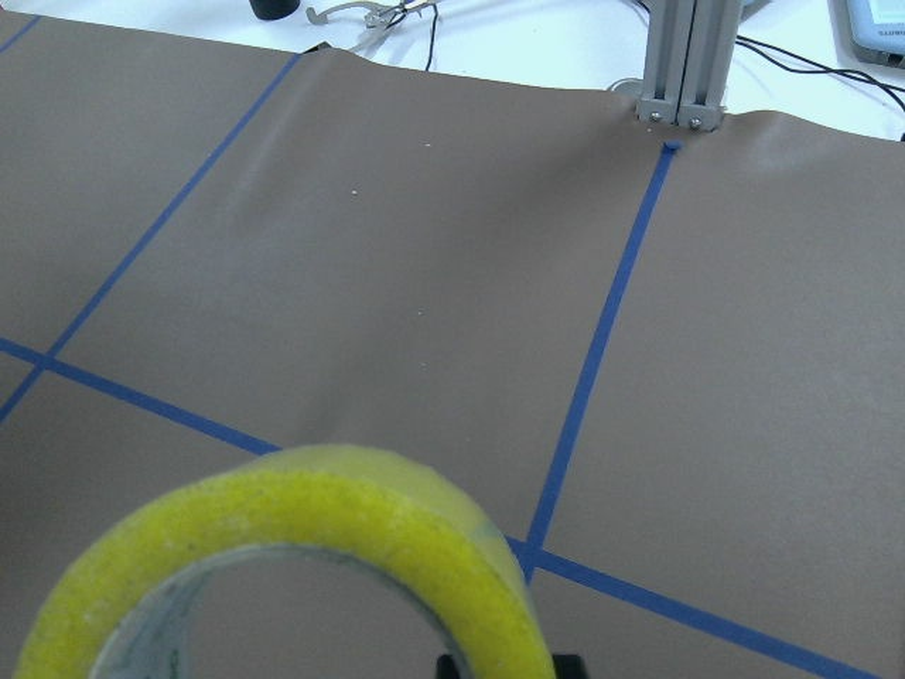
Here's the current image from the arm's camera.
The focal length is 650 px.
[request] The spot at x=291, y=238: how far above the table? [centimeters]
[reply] 0.0 cm
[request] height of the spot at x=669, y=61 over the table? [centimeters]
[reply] 6.2 cm
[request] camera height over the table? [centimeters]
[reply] 38.4 cm
